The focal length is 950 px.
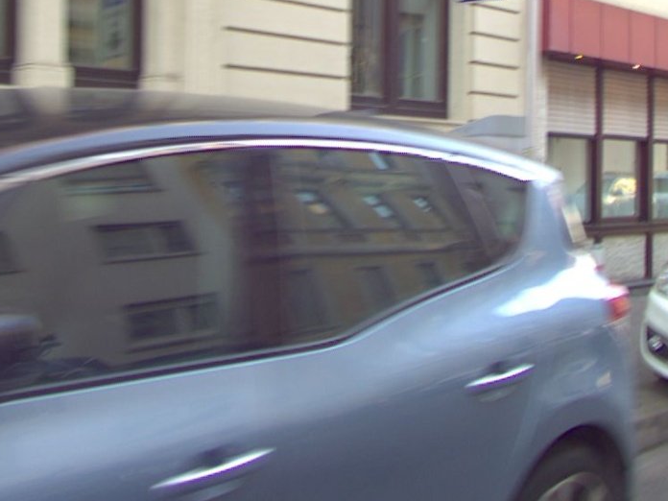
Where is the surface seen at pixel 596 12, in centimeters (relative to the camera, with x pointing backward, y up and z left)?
(-996, 236, -266)

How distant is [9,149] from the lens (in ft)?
5.66

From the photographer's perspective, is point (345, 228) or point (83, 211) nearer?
point (83, 211)

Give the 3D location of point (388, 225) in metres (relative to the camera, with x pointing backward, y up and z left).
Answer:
(-2.56, 0.07, -0.14)

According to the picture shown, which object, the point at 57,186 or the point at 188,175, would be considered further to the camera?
the point at 188,175

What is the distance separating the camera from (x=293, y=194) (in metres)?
2.20

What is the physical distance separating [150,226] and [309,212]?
371 mm

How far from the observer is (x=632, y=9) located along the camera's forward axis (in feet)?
34.2

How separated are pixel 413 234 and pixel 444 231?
90 mm

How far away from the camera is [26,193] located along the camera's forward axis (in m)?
1.65

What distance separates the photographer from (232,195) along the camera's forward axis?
81.0 inches

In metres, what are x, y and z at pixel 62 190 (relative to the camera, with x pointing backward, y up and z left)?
(-1.80, 0.11, 0.53)

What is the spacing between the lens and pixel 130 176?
193 cm

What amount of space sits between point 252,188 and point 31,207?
1.76 ft

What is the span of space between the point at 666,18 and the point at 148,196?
405 inches

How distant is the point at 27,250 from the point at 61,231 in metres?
0.41

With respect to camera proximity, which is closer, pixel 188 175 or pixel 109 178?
pixel 109 178

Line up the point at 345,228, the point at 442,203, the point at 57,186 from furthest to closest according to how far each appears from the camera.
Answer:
the point at 442,203 > the point at 345,228 > the point at 57,186

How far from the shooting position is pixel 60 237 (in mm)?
2564

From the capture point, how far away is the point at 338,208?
7.60 feet

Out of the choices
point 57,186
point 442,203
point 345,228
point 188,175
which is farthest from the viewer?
point 442,203

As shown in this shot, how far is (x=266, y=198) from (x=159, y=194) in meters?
0.23

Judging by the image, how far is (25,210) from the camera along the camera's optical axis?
169 centimetres
